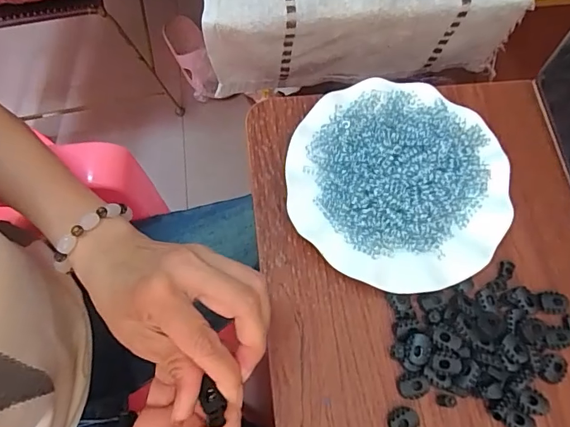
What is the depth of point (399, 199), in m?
0.366
